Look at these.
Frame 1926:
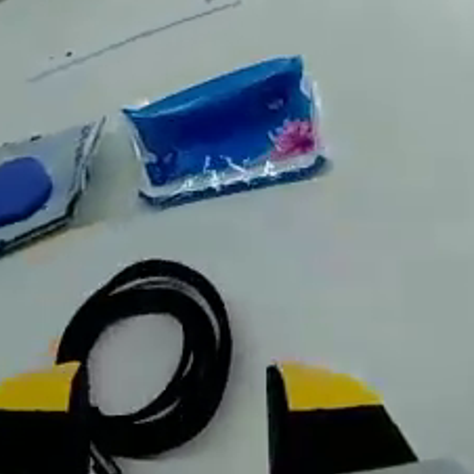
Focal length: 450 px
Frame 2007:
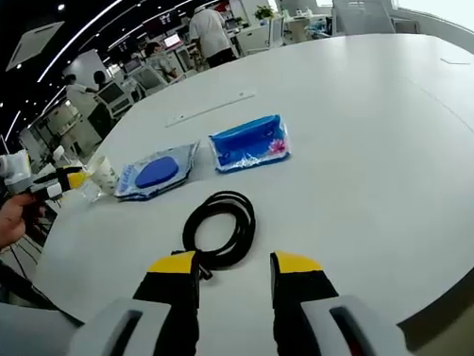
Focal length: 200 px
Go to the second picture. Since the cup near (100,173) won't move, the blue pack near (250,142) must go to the left in the image to meet it.
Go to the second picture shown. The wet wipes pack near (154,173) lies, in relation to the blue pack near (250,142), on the left side of it in the image.
